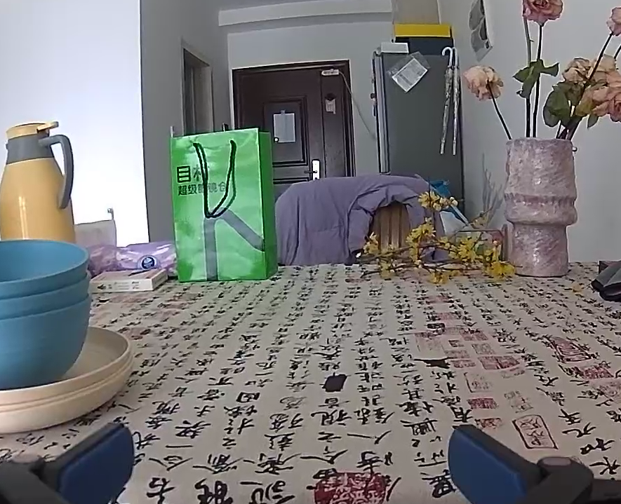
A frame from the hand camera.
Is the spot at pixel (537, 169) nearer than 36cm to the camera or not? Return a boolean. false
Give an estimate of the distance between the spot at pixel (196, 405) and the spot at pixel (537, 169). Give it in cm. I'd say 69cm.
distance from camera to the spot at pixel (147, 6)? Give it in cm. The camera is 308cm from the spot at pixel (147, 6).
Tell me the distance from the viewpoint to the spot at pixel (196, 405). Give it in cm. 39cm, roughly.
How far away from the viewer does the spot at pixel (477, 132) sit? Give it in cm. 288cm from the camera.
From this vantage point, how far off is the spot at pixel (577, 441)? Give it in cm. Depth: 29cm.
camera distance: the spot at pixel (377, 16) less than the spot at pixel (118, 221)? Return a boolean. false
